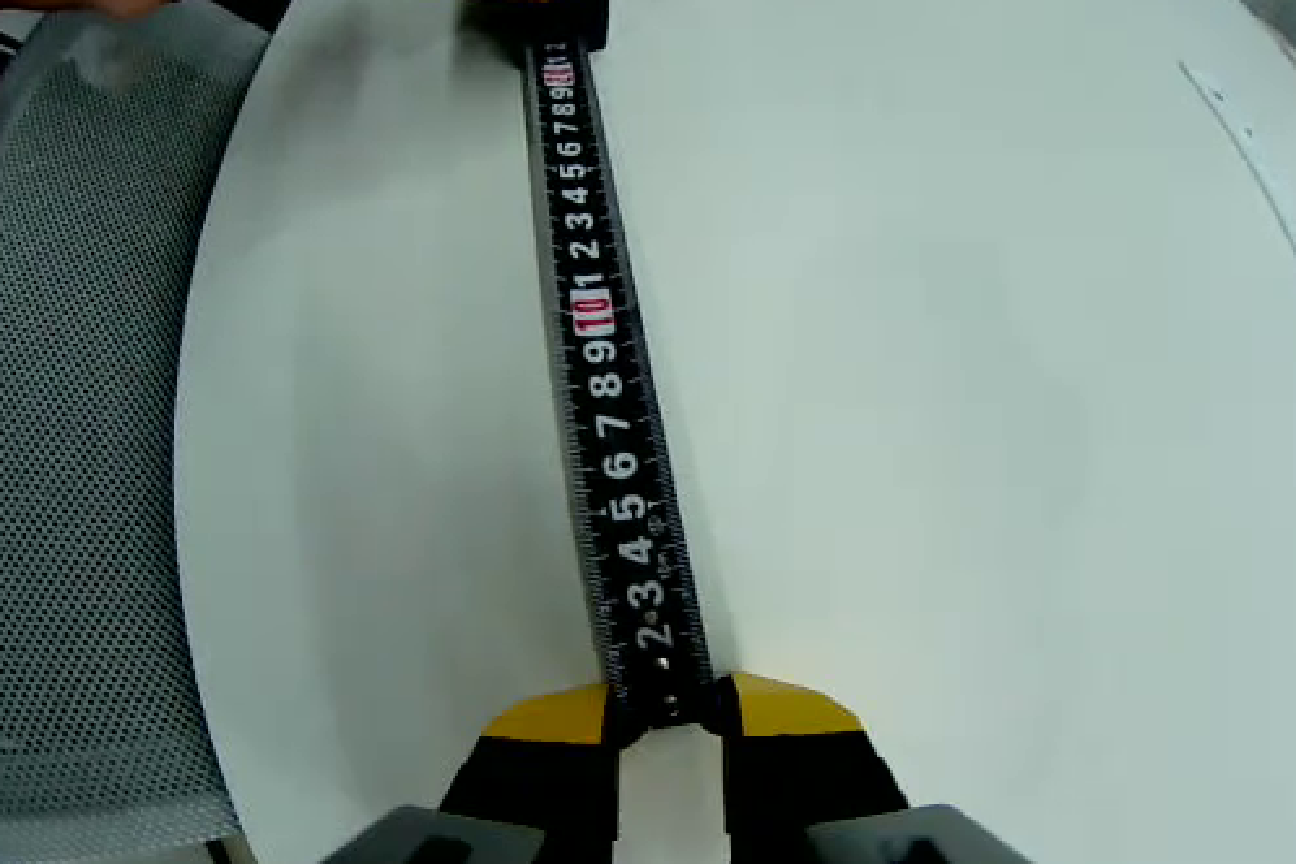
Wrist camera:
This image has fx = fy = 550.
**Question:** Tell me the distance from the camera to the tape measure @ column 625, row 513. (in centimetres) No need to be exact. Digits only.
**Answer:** 12

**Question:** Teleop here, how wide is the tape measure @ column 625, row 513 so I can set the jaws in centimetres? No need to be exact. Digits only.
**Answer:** 2

